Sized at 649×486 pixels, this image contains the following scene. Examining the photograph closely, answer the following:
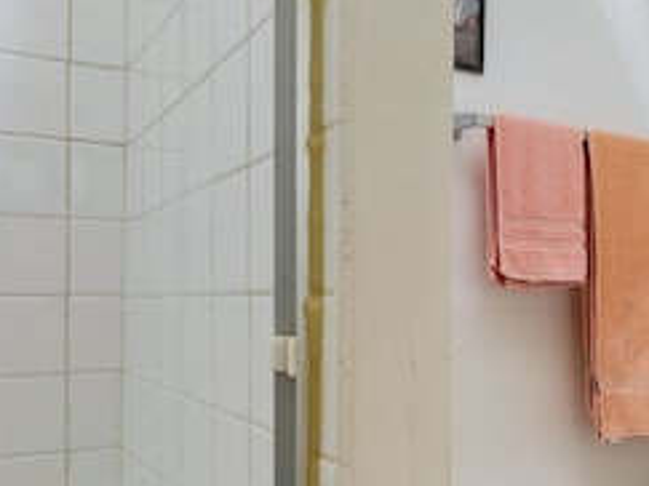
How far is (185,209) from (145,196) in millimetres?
225

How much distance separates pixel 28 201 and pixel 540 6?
3.58 ft

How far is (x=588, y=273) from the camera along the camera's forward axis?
1.51m

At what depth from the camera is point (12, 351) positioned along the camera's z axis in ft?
3.88

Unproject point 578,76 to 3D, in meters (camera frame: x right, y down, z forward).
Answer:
(0.57, -0.37, 1.67)

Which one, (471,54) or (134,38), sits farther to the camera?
(471,54)

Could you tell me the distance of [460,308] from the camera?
59.3 inches

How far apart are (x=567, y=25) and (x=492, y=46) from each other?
0.21m

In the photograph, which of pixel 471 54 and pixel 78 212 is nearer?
pixel 78 212

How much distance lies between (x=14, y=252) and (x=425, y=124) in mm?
835

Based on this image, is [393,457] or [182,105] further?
[182,105]

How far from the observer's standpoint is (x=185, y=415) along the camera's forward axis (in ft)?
2.93

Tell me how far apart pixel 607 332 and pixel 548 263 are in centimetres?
21

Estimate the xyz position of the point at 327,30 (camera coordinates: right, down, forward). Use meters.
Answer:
(0.01, -0.15, 0.55)

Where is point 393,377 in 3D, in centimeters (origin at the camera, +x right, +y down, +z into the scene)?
(5, 10, 53)

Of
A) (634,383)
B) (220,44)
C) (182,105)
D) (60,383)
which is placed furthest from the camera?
(634,383)

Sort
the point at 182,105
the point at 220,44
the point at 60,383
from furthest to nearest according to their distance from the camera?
1. the point at 60,383
2. the point at 182,105
3. the point at 220,44

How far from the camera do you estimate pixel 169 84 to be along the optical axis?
1000mm

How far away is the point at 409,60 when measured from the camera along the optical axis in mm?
550

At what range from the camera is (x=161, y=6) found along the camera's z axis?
41.3 inches

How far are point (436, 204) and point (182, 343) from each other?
461 millimetres

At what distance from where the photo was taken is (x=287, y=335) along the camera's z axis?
58cm

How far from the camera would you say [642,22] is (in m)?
1.74
